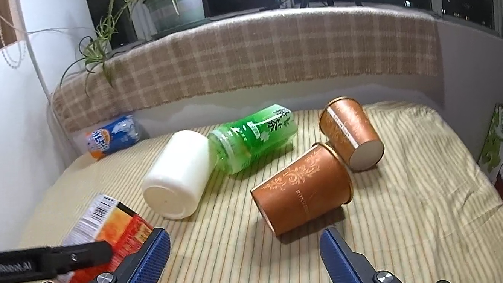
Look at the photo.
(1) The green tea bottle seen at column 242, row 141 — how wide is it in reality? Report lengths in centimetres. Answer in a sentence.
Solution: The real width of the green tea bottle seen at column 242, row 141 is roughly 5.6 cm.
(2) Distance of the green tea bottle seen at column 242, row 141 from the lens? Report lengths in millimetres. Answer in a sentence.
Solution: Measured from the camera, the green tea bottle seen at column 242, row 141 is 286 mm away.
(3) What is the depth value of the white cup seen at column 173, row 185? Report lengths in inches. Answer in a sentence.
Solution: The depth of the white cup seen at column 173, row 185 is 9.2 in.
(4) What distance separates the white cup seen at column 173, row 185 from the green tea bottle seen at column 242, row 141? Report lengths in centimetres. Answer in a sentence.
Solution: The 3D distance between the white cup seen at column 173, row 185 and the green tea bottle seen at column 242, row 141 comes to 10.2 cm.
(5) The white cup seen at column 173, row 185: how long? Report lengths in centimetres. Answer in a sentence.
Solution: The longest measurement of the white cup seen at column 173, row 185 is around 11.2 cm.
